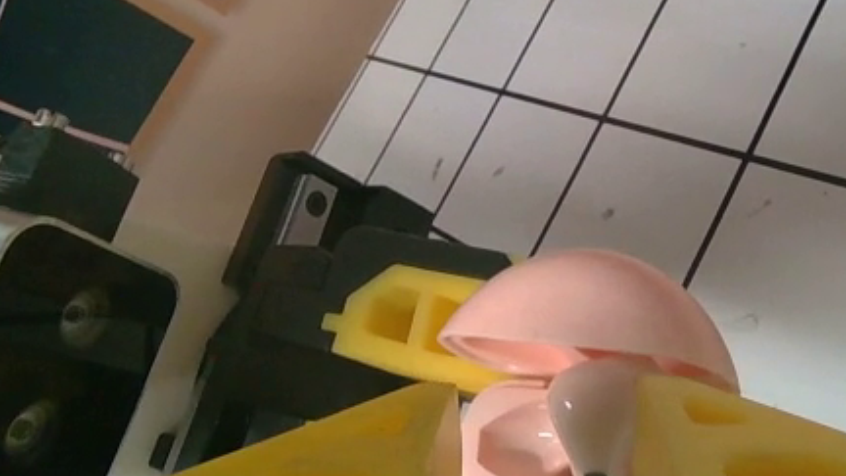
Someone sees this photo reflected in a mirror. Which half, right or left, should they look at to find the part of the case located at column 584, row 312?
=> Left
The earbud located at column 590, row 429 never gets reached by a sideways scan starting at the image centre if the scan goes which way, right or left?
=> Left
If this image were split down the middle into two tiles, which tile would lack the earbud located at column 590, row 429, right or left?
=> Left
